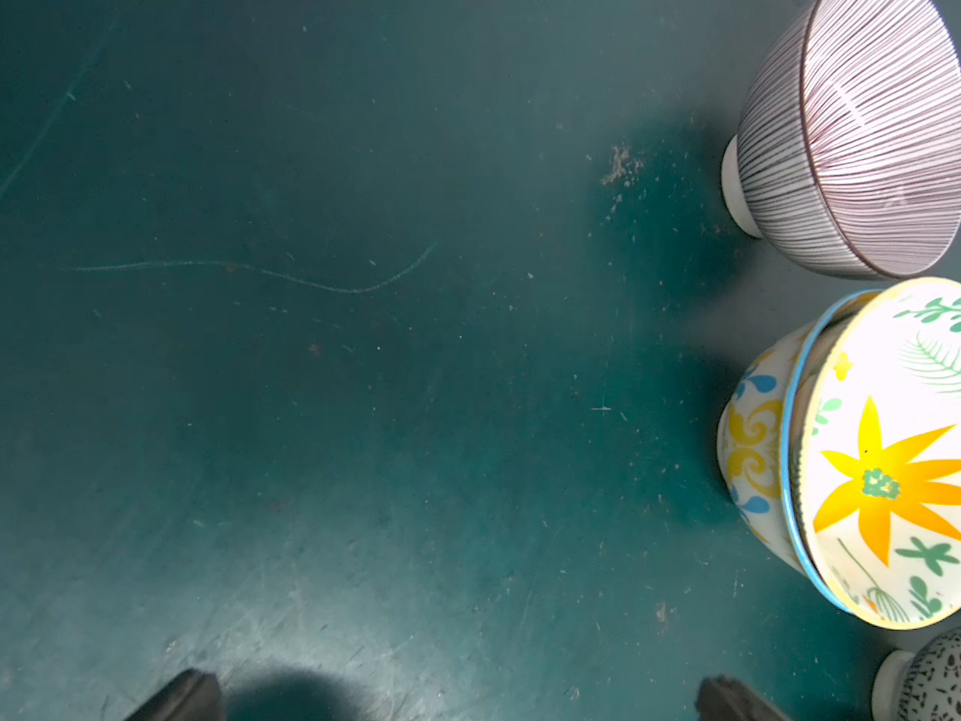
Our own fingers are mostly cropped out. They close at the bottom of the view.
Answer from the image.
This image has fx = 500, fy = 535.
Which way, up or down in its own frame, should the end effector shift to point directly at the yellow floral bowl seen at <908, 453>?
down

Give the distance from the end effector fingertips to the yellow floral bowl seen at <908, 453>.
23.3 centimeters

